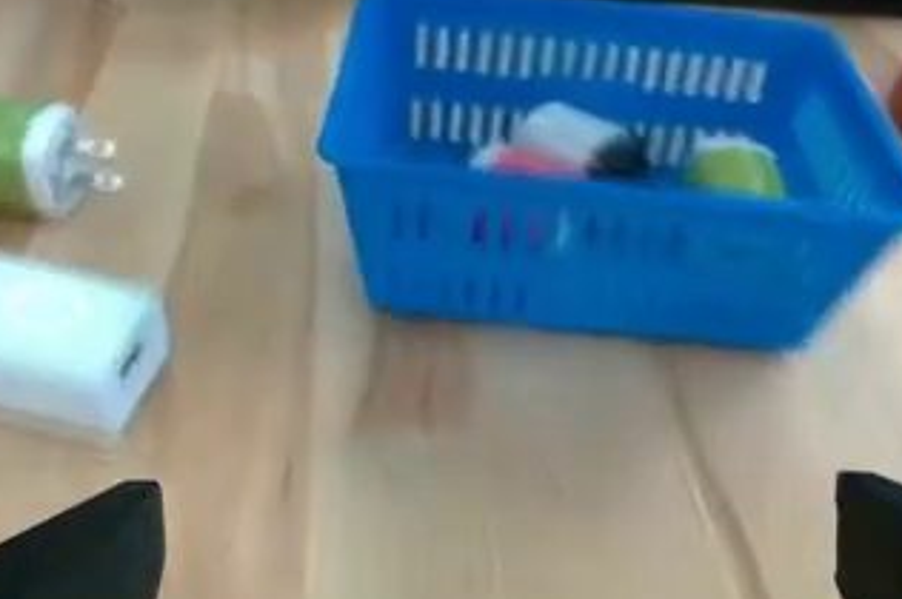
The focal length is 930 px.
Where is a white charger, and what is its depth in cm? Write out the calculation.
Position in the image: (47, 335)
Edge pixels: (25, 422), (59, 266)
Span in the image = √((59 − 25)² + (422 − 266)²) = 160 px
Physical span ≈ 4.0 cm
Depth = focal length × physical span ÷ span in the image = 930 × 4.0 ÷ 160 = 23.2 cm
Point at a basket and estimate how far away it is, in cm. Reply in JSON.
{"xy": [669, 260], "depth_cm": 23.9}
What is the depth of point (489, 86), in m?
0.311
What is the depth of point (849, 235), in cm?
22.6
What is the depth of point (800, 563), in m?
0.217
